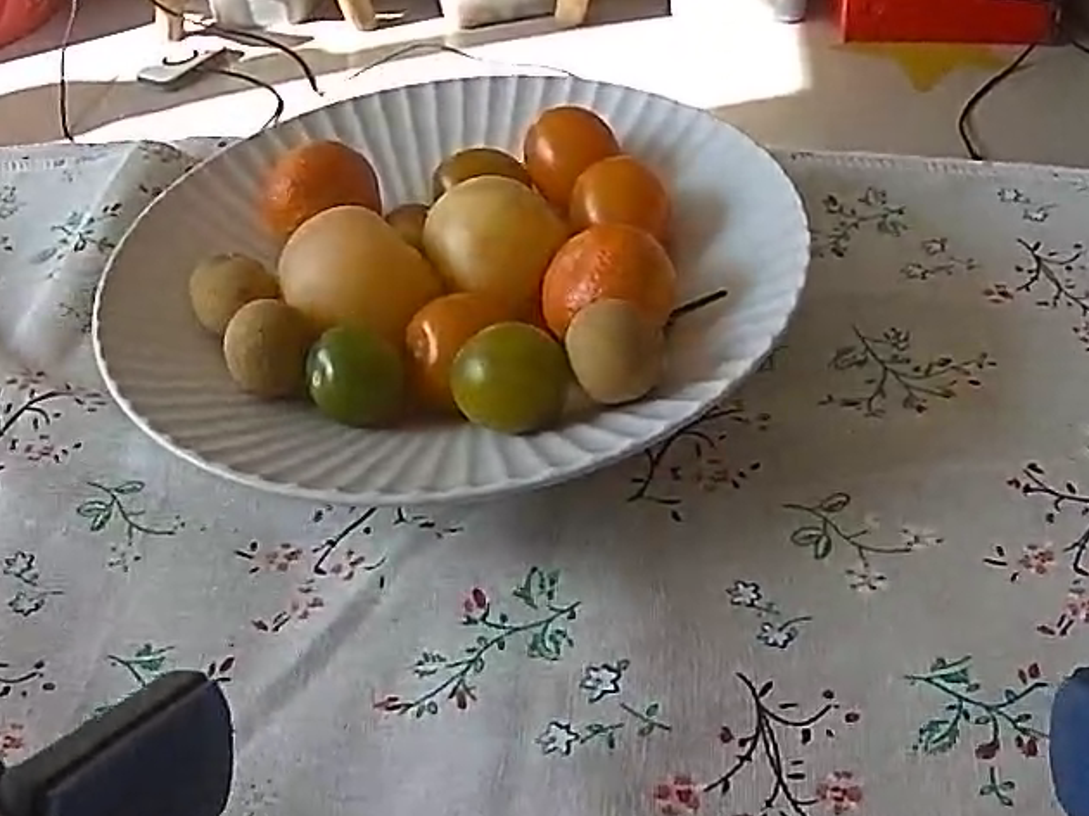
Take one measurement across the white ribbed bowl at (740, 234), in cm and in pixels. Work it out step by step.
Actual size ≈ 20.2 cm
Opposite edges: (99, 361), (806, 220)
Size in the image = √((806 - 99)² + (361 - 220)²) = 721 px
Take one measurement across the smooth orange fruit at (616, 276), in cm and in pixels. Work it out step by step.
Actual size ≈ 3.5 cm
Opposite edges: (543, 286), (673, 269)
Size in the image = √((673 - 543)² + (286 - 269)²) = 131 px
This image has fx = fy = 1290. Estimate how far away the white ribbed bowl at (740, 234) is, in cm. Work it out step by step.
Depth = focal length × actual size / size in the image = 1290 × 20.2 / 721 = 36.1 cm
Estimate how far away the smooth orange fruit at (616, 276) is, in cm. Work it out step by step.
Depth = focal length × actual size / size in the image = 1290 × 3.5 / 131 = 34.5 cm
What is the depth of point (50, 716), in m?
0.284
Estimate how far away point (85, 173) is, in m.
0.465
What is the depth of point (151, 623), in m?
0.310
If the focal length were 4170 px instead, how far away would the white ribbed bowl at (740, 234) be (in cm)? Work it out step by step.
Depth = focal length × actual size / size in the image = 4170 × 20.2 / 721 = 116.8 cm
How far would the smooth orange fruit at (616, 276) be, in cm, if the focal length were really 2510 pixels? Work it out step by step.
Depth = focal length × actual size / size in the image = 2510 × 3.5 / 131 = 67.1 cm
